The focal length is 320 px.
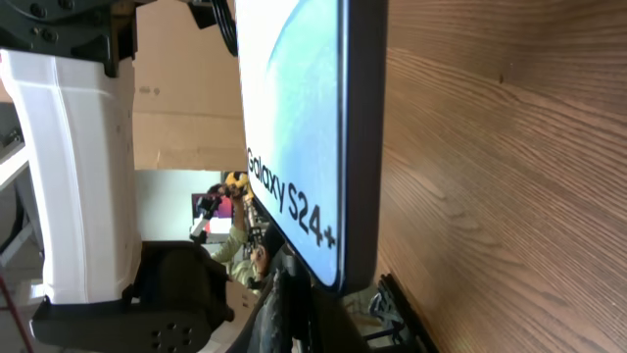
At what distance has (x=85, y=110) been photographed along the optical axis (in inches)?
7.49

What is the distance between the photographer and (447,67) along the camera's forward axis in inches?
17.40

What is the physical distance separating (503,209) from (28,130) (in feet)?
1.38

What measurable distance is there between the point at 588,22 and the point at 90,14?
1.241 feet

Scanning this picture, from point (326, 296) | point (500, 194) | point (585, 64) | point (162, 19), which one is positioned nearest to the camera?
point (326, 296)

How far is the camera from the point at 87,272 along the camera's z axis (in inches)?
9.01

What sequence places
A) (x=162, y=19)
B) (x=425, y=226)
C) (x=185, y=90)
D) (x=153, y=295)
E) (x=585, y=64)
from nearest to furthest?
1. (x=153, y=295)
2. (x=585, y=64)
3. (x=425, y=226)
4. (x=162, y=19)
5. (x=185, y=90)

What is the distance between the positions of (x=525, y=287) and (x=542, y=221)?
0.239ft

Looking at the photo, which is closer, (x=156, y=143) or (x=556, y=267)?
(x=556, y=267)

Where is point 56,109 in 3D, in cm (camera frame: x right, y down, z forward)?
(-15.0, -3.9, 18.6)

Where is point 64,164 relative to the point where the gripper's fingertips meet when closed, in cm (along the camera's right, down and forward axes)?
(-15.5, -4.2, 10.4)

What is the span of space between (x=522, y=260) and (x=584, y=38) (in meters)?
0.21

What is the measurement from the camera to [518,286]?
332 mm

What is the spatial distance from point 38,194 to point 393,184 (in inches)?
19.30

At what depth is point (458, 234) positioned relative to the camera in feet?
1.36

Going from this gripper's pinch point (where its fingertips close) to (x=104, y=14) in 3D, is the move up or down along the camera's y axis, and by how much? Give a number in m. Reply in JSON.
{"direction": "up", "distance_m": 0.123}

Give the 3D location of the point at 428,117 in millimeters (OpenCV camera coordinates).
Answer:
(178, -87, 480)

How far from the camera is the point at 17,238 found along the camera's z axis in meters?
3.47

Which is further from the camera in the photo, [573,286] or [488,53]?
[488,53]

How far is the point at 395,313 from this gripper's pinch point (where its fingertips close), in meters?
0.48

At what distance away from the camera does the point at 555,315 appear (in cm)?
29.5

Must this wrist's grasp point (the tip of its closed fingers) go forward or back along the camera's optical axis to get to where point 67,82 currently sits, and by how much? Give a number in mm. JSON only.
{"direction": "forward", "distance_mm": 87}

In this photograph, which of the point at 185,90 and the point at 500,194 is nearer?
the point at 500,194

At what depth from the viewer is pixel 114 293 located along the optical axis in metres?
0.24

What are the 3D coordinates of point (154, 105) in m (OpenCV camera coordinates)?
(-0.362, -0.161, 0.733)

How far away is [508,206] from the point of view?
13.57 inches

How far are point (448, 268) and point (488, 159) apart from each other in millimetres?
159
